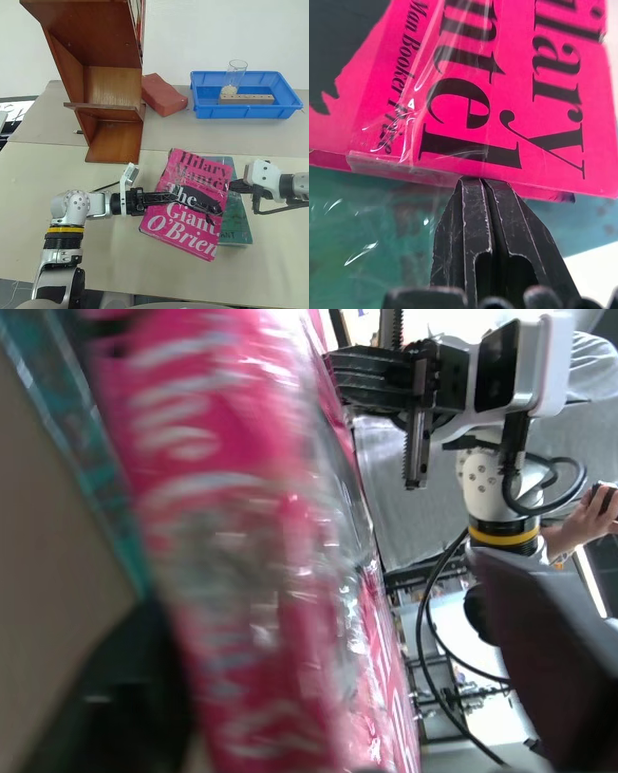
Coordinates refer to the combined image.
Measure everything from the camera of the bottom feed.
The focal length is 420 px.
Input: depth of the spot at pixel (468, 348)
Use inches.
Output: About 9.7 inches.
Input: depth of the spot at pixel (594, 692)
Use inches.
Output: About 2.4 inches.
Input: depth of the spot at pixel (606, 744)
Use inches.
Output: About 2.5 inches.
Input: depth of the spot at pixel (547, 728)
Use inches.
Output: About 2.9 inches.
Input: depth of the spot at pixel (570, 338)
Use inches.
Output: About 9.0 inches.
Input: depth of the spot at pixel (29, 457)
Use inches.
Output: About 4.3 inches.
